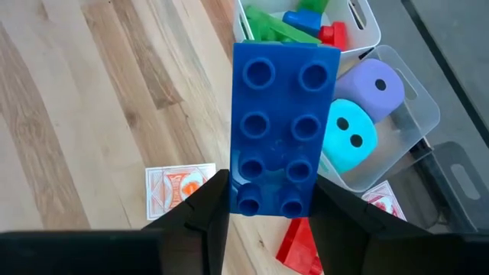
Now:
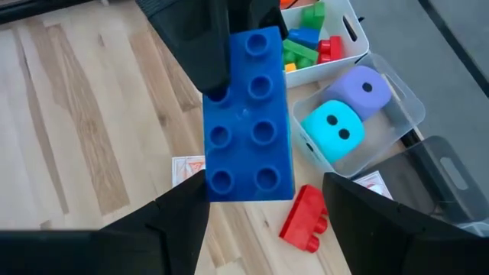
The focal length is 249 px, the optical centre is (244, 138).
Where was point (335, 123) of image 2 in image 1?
[346, 127]
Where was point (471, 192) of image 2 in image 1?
[484, 201]
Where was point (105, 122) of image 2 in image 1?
[53, 122]
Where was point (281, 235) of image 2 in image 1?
[279, 257]
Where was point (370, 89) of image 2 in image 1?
[383, 87]
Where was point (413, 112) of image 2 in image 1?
[424, 116]
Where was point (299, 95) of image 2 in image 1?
hidden
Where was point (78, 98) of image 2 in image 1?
[11, 88]
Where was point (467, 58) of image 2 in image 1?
[437, 52]
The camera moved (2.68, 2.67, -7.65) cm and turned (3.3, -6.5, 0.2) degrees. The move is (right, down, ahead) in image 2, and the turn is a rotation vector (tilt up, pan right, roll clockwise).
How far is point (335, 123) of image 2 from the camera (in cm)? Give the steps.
Same point in image 1: (346, 127)
Lens distortion: small
With the camera's turn undone = (346, 127) rotated by (-3.3, 6.5, -0.2) degrees = (381, 141)
Shift in x = 381 - 335 = 46 px
Pixels from centre = 381 - 244 = 137 px
Depth = (focal length × move right - pixels from centre × move ahead) / shift = (249 × 2.68 - 137 × (-7.65)) / 46 = (667.32 - (-1048.05)) / 46 = 1715.37 / 46 = 37.3 cm
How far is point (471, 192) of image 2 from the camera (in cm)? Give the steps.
Same point in image 1: (484, 201)
Lens distortion: small
With the camera's turn undone = (484, 201) rotated by (-3.3, 6.5, -0.2) degrees = (551, 225)
Shift in x = 551 - 471 = 80 px
Pixels from centre = 551 - 244 = 307 px
Depth = (focal length × move right - pixels from centre × move ahead) / shift = (249 × 2.68 - 307 × (-7.65)) / 80 = (667.32 - (-2348.55)) / 80 = 3015.87 / 80 = 37.7 cm
